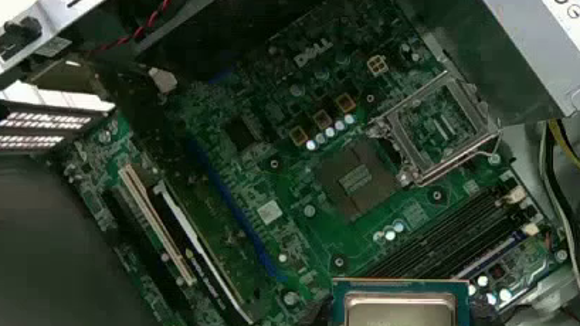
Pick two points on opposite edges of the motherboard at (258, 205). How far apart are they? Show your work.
Physical span ~ 25.0 cm
Opposite edges: (121, 257), (488, 119)
Span in the image = sqrt((488 - 121)**2 + (257 - 119)**2) = 392 px
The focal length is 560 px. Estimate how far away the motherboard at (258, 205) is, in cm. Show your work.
Depth = focal length * physical span / span in the image = 560 * 25.0 / 392 = 35.7 cm
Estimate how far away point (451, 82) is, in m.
0.352
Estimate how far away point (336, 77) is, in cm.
36.6
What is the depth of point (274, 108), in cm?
36.7
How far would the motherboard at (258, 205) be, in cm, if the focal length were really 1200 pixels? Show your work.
Depth = focal length * physical span / span in the image = 1200 * 25.0 / 392 = 76.5 cm
